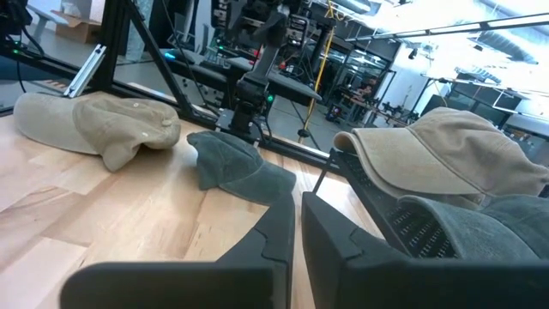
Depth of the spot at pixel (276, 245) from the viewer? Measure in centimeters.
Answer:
6.5 centimeters.
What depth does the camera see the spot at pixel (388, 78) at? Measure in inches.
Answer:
205.8 inches.
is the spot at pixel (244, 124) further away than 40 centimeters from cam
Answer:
Yep.
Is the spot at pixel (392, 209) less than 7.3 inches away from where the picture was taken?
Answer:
Nope.
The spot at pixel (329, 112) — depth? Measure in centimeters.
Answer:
574.9 centimeters.
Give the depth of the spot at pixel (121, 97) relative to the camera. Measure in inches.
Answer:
27.7 inches.
